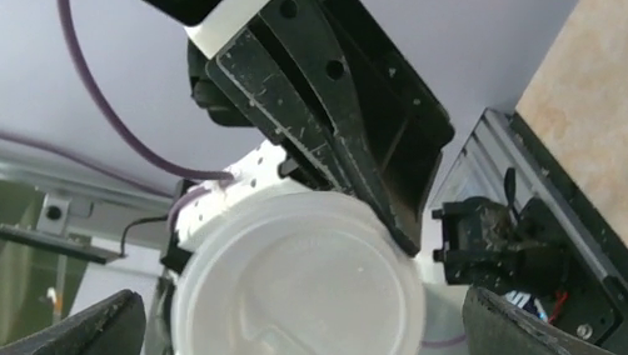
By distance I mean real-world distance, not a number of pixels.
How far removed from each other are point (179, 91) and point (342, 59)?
0.583 meters

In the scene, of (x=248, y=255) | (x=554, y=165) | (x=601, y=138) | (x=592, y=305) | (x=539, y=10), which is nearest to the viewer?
(x=248, y=255)

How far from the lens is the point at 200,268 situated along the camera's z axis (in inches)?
7.05

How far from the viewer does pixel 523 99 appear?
0.732 meters

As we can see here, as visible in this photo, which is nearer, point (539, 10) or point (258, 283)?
point (258, 283)

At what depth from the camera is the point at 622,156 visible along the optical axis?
0.540m

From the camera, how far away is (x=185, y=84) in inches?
30.03

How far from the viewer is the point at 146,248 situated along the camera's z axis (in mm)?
900

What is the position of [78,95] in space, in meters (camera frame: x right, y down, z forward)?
(-0.327, -0.112, 0.761)

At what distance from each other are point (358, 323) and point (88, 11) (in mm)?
657

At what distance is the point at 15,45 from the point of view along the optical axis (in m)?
0.721

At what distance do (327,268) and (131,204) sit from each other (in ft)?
2.421

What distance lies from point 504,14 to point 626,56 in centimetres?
20.4

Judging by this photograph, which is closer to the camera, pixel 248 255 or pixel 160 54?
pixel 248 255

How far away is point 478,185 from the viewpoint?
0.780 metres

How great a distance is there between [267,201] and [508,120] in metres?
0.678

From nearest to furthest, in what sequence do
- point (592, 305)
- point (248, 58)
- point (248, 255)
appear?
point (248, 255), point (248, 58), point (592, 305)

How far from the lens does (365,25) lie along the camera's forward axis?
0.258 m

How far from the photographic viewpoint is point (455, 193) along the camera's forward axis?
2.720ft

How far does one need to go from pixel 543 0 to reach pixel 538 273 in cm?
38.6

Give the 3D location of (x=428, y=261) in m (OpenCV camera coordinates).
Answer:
(0.114, 0.085, 0.534)

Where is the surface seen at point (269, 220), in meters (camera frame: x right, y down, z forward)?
(-0.014, 0.014, 0.175)
